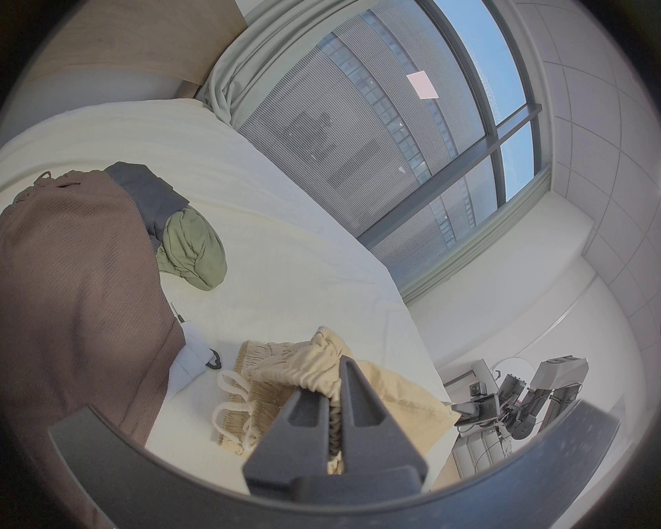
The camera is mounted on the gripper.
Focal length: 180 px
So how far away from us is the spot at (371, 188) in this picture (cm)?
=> about 132.7 centimeters
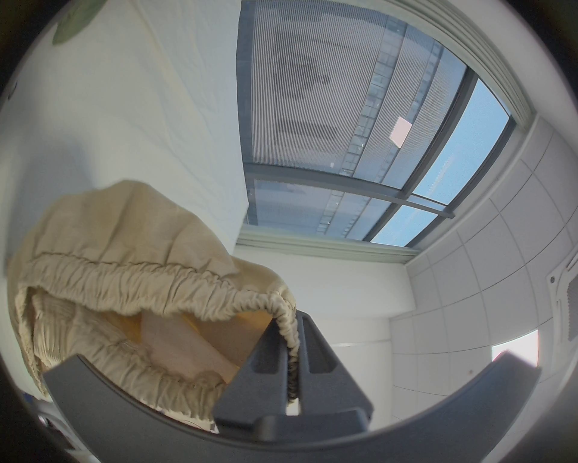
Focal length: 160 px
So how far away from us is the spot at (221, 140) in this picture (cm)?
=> about 72.1 centimeters
